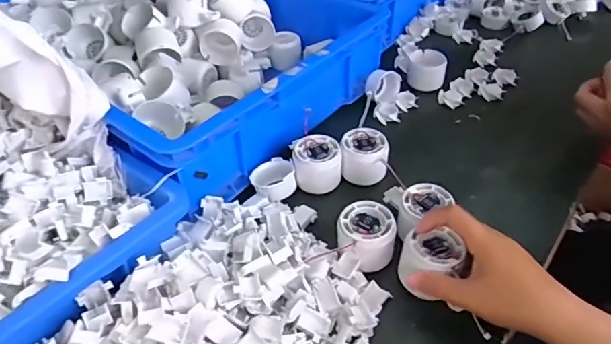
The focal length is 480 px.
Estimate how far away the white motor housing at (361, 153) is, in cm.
60.3
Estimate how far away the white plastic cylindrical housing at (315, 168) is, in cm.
59.7
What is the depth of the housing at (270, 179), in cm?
58.0
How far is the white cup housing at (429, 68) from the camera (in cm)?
78.0
